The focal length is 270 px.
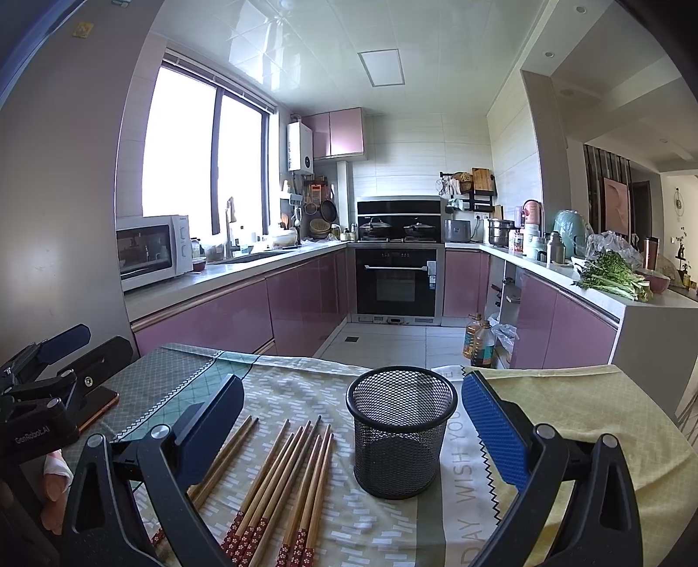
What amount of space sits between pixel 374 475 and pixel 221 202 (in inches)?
79.73

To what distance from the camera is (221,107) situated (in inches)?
58.47

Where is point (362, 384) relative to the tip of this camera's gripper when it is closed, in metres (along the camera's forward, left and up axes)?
(0.094, -0.009, -0.034)

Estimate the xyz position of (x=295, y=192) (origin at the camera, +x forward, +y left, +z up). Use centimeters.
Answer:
(246.9, 53.7, 108.9)

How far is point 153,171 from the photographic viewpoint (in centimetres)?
105.8

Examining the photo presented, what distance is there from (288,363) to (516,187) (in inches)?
89.97

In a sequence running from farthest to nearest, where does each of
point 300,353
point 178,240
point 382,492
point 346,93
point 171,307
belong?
point 346,93 → point 300,353 → point 178,240 → point 171,307 → point 382,492

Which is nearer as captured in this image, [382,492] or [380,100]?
[382,492]

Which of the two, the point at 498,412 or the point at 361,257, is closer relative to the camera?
the point at 498,412

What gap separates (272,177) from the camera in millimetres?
2233

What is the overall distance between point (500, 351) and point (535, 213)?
95.3 centimetres

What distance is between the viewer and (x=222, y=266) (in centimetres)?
116.1

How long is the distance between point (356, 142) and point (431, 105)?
3.020ft

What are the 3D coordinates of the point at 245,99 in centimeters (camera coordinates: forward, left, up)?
(162.5, 86.8, 167.6)

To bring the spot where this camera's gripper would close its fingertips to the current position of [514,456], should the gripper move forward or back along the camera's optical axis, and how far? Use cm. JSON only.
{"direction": "back", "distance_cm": 6.8}

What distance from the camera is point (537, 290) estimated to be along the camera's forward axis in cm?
99.1

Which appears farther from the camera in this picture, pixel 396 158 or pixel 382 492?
pixel 396 158

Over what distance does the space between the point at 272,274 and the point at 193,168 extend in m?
0.99

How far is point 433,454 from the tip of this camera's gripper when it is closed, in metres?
0.12

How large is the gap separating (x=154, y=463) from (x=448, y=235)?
2.57 meters

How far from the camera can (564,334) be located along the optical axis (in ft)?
2.32

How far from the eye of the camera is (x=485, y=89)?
63.36 inches

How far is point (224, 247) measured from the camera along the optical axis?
4.977 ft

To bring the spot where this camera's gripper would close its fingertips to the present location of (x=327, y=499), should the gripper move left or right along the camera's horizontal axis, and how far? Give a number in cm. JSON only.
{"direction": "left", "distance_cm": 2.1}

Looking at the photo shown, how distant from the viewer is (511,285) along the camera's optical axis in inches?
58.98

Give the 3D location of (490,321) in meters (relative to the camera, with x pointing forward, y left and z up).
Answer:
(1.682, -0.974, -0.139)

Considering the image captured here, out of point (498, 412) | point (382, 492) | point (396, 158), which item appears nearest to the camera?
point (498, 412)
